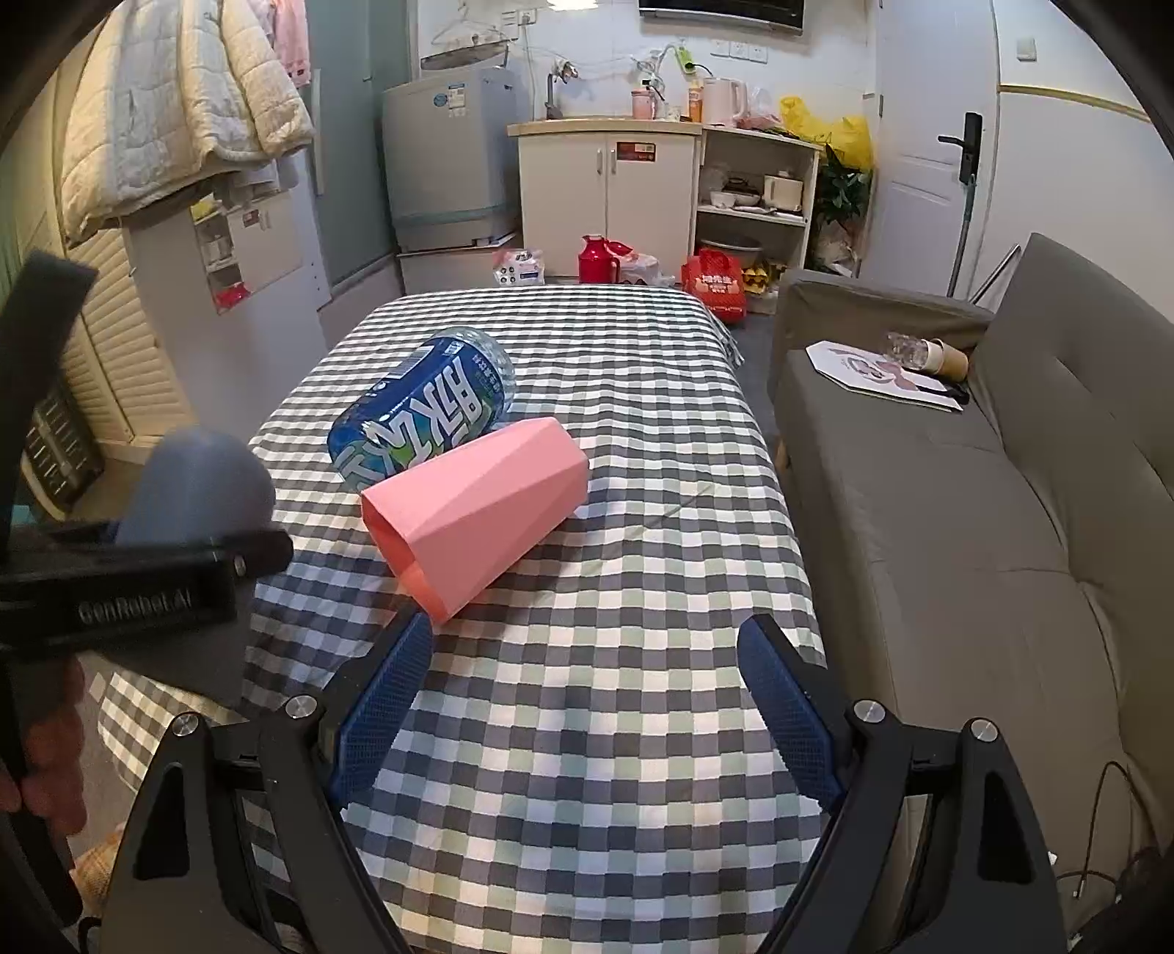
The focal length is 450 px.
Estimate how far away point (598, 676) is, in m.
0.173
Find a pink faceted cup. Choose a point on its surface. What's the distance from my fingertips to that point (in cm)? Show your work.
Where the fingertips would meet: at (590, 617), depth ≈ 12.9 cm
Pink faceted cup: at (478, 507), depth ≈ 17.2 cm
Ahead = object depth - fingertip depth = 17.2 - 12.9 = 4.3 cm
Right of the fingertips ≈ -4.3 cm
Down from the fingertips ≈ -3.1 cm
Total distance = sqrt(ahead^2 + right^2 + down^2) = sqrt(4.3^2 + (-4.3)^2 + (-3.1)^2) = 6.8 cm
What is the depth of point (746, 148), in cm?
142.7
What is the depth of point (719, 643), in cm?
18.2
